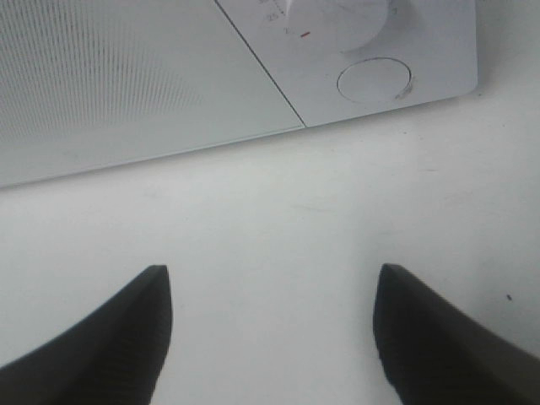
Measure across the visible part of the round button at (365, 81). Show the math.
True size ≈ 3.6 cm
Opposite edges: (336, 83), (410, 78)
Size in the image = sqrt((410 - 336)^2 + (83 - 78)^2) = 74 px
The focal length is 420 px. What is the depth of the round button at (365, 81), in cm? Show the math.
Distance from the camera = focal length * true size / size in the image = 420 * 3.6 / 74 = 20.4 cm
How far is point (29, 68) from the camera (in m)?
0.218
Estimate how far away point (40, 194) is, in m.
0.361
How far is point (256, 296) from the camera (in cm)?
24.1
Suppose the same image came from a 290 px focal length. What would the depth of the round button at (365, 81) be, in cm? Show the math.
Distance from the camera = focal length * true size / size in the image = 290 * 3.6 / 74 = 14.1 cm
